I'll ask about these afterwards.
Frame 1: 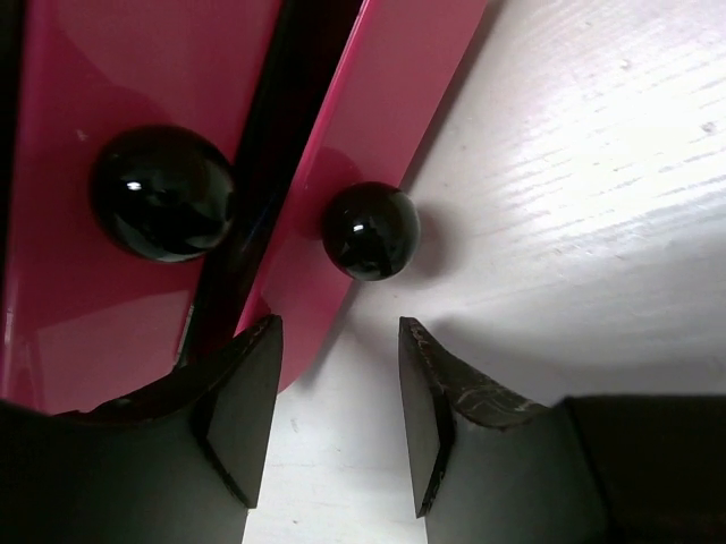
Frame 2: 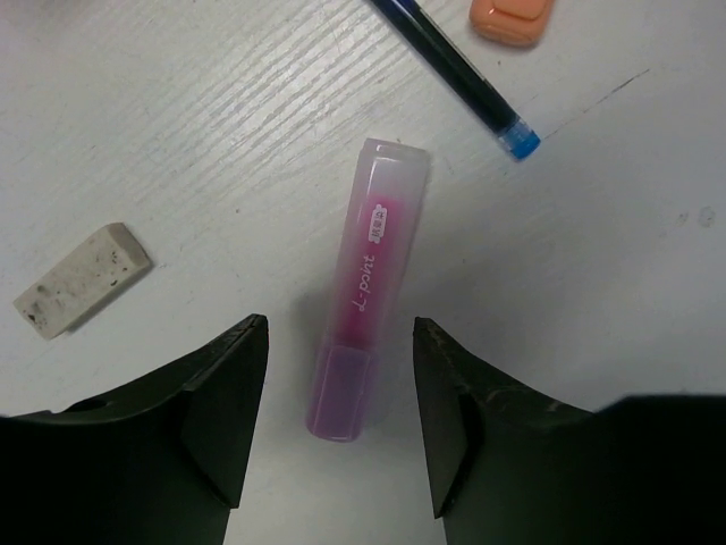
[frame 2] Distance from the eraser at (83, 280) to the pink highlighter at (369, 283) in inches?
Approximately 4.4 inches.
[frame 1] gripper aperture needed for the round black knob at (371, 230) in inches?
1.1 inches or so.
